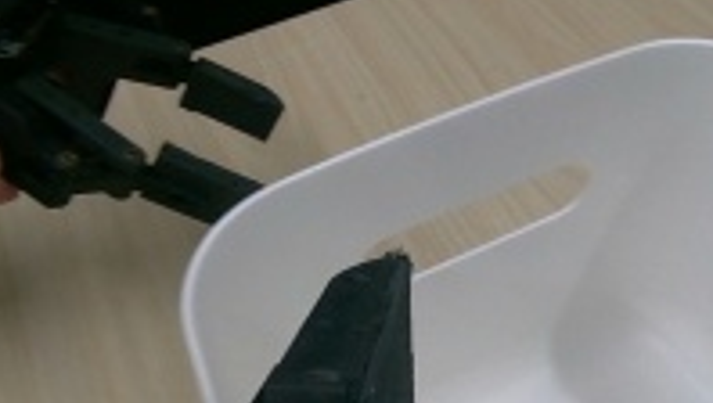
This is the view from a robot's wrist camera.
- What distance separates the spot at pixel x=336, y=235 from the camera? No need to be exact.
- about 23 cm
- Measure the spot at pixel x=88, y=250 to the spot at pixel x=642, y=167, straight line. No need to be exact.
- about 27 cm
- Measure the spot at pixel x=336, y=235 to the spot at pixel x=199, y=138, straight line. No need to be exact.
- about 24 cm
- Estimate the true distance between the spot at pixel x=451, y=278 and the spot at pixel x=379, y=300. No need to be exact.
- about 18 cm
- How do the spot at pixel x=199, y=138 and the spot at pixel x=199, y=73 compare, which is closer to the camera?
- the spot at pixel x=199, y=73
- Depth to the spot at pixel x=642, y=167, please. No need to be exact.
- about 26 cm
